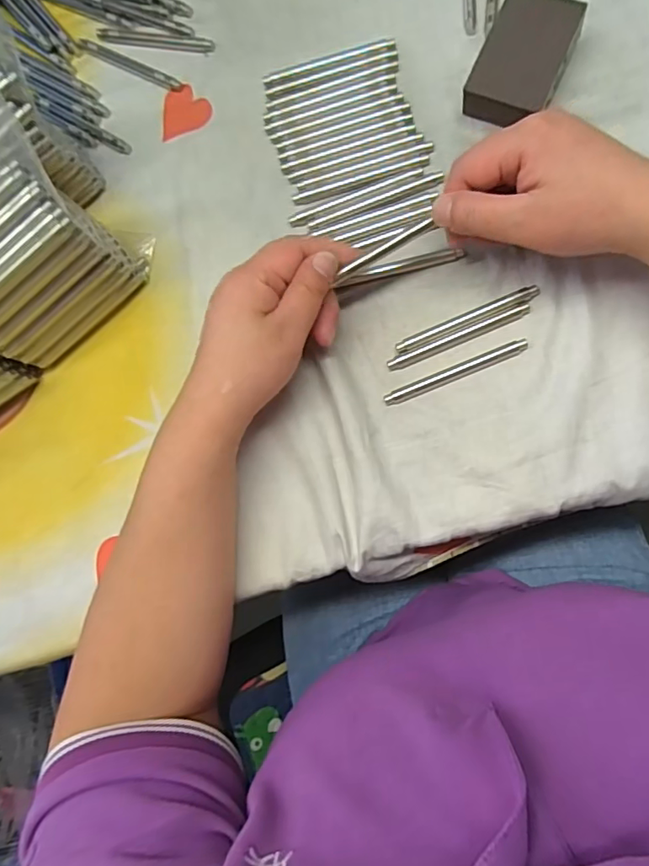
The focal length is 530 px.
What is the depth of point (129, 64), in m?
0.382
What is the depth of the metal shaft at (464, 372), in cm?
33.2
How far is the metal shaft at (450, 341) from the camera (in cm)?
33.4
